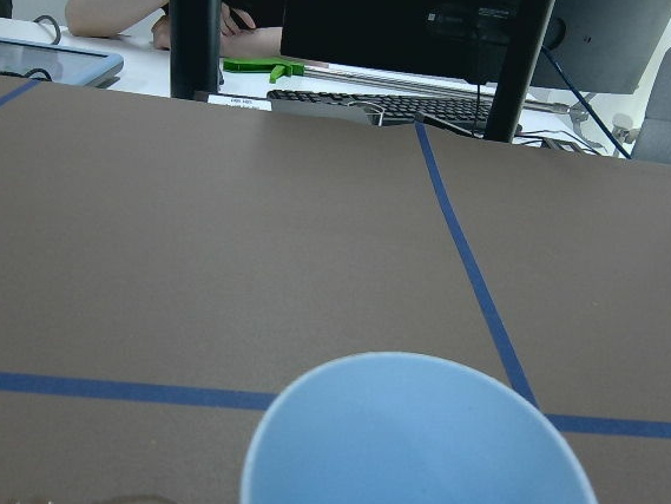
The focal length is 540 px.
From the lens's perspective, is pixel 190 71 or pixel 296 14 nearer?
pixel 296 14

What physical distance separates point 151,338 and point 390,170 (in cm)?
28.2

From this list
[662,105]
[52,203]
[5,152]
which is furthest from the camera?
[662,105]

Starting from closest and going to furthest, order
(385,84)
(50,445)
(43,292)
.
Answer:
(50,445), (43,292), (385,84)

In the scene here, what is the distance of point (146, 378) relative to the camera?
0.247m

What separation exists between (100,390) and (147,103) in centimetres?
38.0

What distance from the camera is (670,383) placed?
0.294 m

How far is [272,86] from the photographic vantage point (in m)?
0.990

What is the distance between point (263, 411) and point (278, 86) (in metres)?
0.842

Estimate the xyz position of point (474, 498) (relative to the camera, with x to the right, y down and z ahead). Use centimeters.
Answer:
(4.8, 8.5, 18.8)

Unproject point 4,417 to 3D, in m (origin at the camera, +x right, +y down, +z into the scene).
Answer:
(-0.132, 0.066, 0.221)

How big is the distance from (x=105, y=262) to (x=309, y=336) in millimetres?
128

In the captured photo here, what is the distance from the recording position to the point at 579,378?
287 mm

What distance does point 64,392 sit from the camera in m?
0.234

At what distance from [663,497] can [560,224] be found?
0.820 ft

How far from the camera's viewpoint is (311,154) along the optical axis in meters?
0.492

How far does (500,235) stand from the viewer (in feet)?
1.348

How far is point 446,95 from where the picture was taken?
1.074 meters

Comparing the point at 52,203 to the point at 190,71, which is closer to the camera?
the point at 52,203

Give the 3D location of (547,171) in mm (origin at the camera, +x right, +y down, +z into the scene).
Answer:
(212, -80, 538)

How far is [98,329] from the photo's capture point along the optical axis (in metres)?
0.269

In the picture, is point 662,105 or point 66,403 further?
point 662,105

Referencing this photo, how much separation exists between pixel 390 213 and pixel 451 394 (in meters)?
0.238
